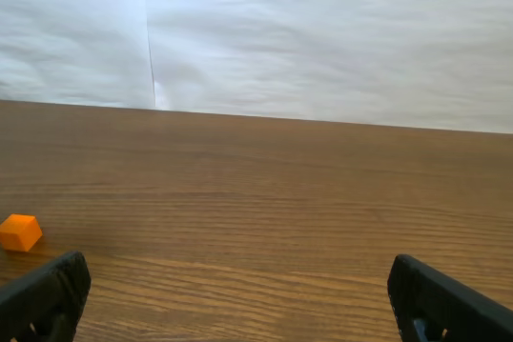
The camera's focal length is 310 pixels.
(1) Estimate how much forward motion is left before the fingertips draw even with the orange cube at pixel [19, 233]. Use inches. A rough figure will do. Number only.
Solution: 7
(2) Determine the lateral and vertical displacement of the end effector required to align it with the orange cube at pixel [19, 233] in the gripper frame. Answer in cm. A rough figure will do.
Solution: left by 22, then down by 12
